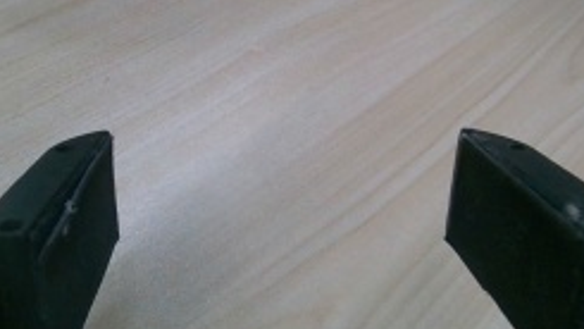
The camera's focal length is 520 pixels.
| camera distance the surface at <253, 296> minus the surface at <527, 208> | 0.057 m. |
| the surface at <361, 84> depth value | 0.179 m. |
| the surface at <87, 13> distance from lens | 0.158 m. |
